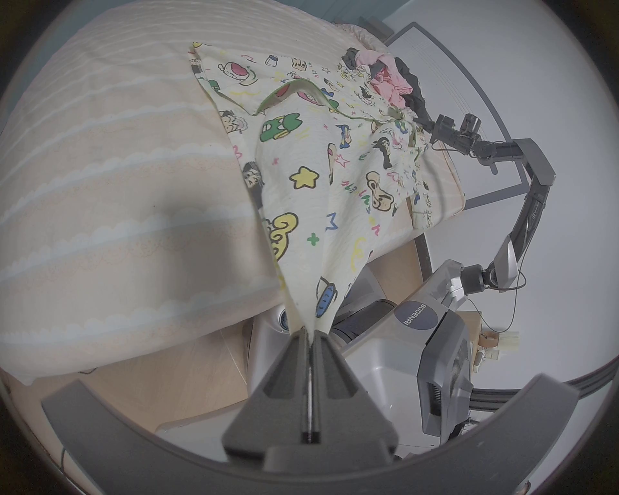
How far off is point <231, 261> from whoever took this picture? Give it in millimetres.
Around 150 millimetres.
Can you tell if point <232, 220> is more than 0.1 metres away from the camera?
yes
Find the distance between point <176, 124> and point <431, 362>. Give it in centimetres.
It comes to 42.5 centimetres.
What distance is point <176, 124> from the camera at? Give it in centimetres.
13.3 centimetres or so.
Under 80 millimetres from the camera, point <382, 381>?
no
